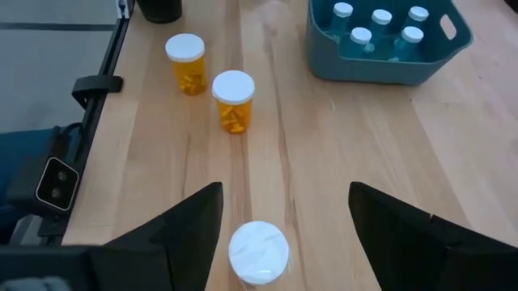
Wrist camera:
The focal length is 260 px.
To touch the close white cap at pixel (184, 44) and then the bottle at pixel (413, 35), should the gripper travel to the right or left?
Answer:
right
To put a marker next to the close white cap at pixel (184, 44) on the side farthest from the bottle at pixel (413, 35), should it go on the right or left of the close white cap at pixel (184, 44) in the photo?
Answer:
left
